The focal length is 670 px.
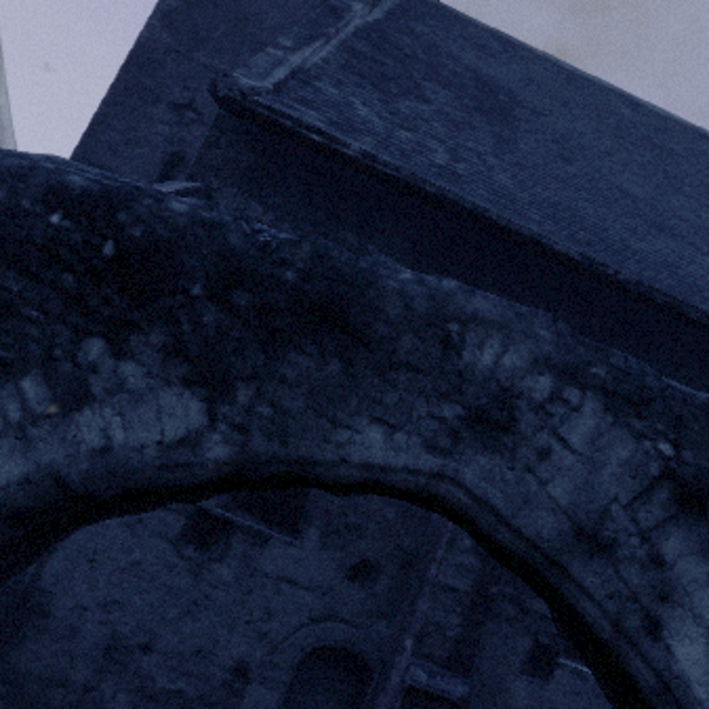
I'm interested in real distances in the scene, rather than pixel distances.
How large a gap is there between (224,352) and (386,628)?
5.03 m

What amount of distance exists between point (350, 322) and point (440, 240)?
4.97 meters

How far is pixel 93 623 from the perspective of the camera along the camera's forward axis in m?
7.26

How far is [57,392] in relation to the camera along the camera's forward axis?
3693mm

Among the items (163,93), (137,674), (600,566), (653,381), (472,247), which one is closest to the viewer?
(600,566)

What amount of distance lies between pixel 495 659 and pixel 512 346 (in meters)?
5.29

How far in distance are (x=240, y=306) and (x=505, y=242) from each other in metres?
5.51

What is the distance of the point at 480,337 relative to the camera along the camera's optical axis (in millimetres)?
3727

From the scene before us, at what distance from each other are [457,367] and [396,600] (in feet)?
15.6

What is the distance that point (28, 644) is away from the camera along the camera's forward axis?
7.18 metres

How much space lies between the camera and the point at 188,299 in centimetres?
375

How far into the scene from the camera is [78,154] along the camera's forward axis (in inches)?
421

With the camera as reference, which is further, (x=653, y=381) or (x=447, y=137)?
(x=447, y=137)

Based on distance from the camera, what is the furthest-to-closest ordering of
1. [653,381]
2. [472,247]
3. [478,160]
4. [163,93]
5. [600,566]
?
[163,93]
[478,160]
[472,247]
[653,381]
[600,566]

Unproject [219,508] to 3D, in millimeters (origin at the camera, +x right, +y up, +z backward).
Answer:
(-1532, -1797, -7918)

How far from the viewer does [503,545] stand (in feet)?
11.7

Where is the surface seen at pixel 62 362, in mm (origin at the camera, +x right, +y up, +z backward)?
(-1535, -52, -3720)

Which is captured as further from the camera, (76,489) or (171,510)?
(171,510)

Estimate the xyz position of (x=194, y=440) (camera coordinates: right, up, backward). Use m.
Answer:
(-0.83, -0.46, -3.65)

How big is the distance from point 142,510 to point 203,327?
1276mm

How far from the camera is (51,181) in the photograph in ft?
12.9

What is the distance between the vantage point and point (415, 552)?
7.69 meters

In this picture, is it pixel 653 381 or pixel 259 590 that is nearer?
pixel 653 381
